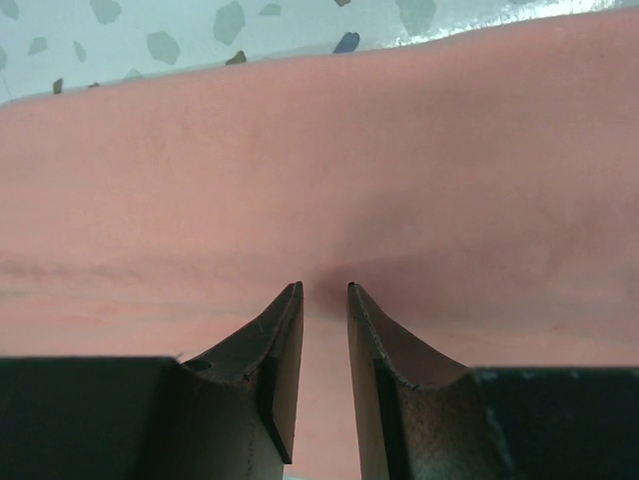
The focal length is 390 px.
**Question:** Give the 3D distance separating pixel (116, 60) and pixel (288, 248).
a: 110 mm
b: 58 mm
**Answer:** a

**Question:** Tell me whether pixel (432, 34) is closer to the camera than pixel (288, 248).
a: Yes
b: No
**Answer:** a

**Question:** Quick one: depth of pixel (432, 25)?
a: 130 mm
b: 239 mm
**Answer:** a

